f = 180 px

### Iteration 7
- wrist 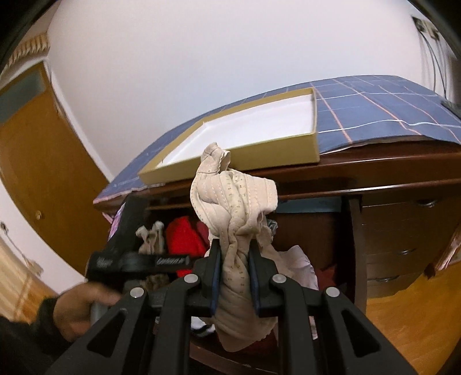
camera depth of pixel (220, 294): 8.9 cm.
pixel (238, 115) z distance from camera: 40.4 cm.
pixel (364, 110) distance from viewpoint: 19.0 cm.
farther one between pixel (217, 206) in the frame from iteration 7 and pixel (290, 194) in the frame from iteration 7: Pixel (290, 194) in the frame from iteration 7.

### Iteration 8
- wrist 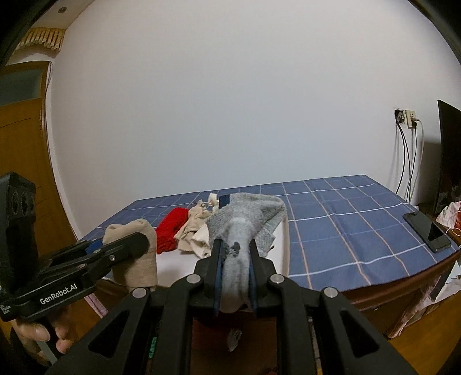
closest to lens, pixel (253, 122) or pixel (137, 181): Pixel (253, 122).
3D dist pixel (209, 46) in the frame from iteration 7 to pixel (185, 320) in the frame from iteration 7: 74.3 cm.

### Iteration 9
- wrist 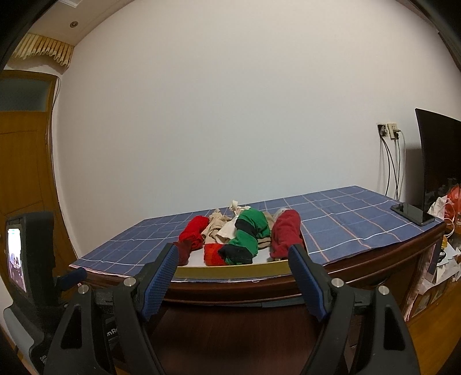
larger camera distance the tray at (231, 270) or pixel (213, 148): Pixel (213, 148).
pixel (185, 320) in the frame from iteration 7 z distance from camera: 5.2 cm.
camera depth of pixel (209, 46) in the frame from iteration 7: 47.9 cm.
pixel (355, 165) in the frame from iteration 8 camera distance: 66.2 cm.
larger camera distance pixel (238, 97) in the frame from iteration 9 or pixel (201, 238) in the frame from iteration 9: Pixel (238, 97) in the frame from iteration 9.
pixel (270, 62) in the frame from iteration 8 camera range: 56.0 cm.
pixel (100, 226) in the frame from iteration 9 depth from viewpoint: 98.6 cm.
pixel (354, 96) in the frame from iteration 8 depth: 55.2 cm.
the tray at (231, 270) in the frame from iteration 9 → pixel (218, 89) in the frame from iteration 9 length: 75.3 cm.
